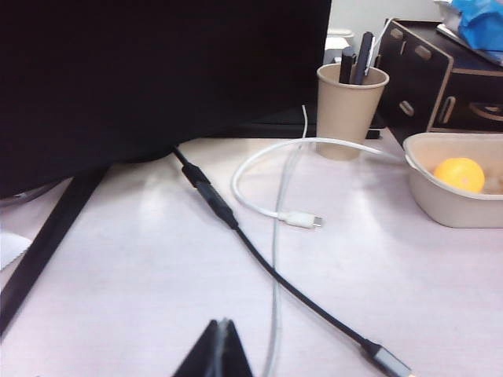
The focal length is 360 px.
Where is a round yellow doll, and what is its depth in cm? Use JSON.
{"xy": [460, 174], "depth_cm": 33.3}
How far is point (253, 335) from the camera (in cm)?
23.3
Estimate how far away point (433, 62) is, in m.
0.378
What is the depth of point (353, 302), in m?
0.256
